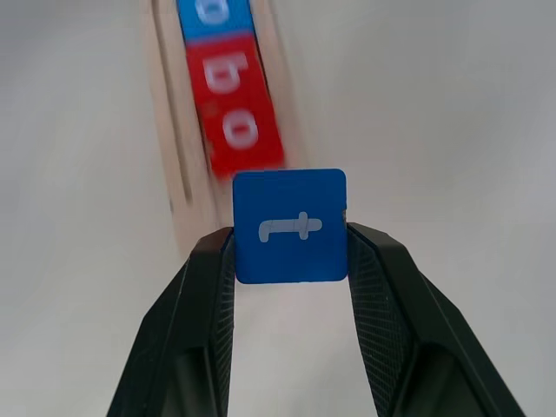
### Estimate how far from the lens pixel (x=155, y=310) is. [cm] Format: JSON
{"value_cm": 6.6}

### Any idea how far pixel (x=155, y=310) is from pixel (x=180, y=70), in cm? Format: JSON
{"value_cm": 10.9}

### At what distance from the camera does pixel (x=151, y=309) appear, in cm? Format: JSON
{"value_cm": 6.6}

